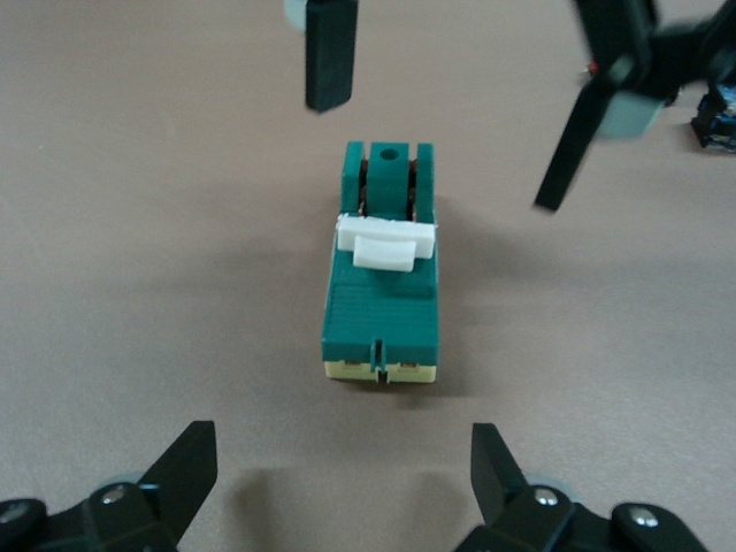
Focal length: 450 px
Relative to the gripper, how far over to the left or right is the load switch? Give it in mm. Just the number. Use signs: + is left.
-14
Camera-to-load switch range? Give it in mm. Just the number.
179
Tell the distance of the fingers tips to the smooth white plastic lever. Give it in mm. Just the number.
80
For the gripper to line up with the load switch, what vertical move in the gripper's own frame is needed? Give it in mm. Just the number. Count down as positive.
-62
